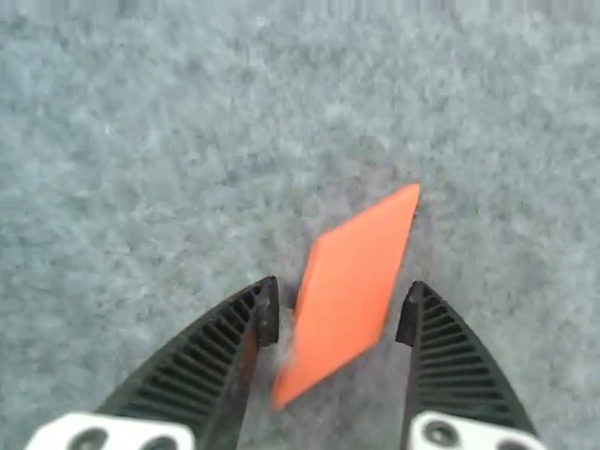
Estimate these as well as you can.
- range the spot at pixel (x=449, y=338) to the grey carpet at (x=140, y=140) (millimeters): 95
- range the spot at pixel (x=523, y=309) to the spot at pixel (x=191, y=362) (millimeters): 106
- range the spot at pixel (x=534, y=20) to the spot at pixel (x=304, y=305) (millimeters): 119
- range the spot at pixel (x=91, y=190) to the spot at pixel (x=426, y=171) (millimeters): 96
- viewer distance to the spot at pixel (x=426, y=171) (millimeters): 130
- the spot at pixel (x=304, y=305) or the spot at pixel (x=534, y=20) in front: spot at pixel (x=304, y=305)
